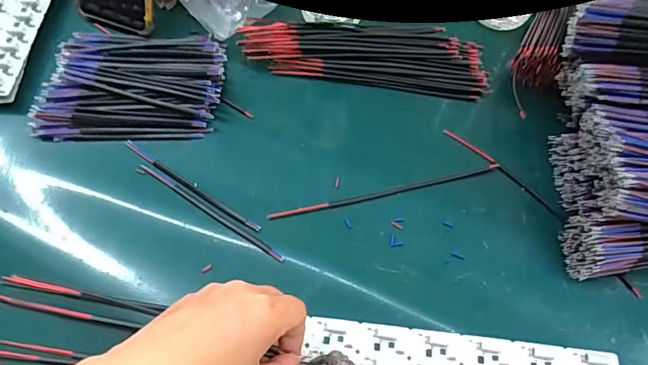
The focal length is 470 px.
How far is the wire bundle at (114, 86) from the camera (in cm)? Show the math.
Endpoints: (34, 97), (221, 96)
Actual size ≈ 16.8 cm
Size in pixels = √((221 - 34)² + (97 - 96)²) = 187 px
Distance from the camera = focal length · actual size / size in pixels = 470 · 16.8 / 187 = 42.2 cm
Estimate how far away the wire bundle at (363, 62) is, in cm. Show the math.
Endpoints: (237, 41), (488, 75)
Actual size ≈ 23.7 cm
Size in pixels = √((488 - 237)² + (75 - 41)²) = 253 px
Distance from the camera = focal length · actual size / size in pixels = 470 · 23.7 / 253 = 44.0 cm
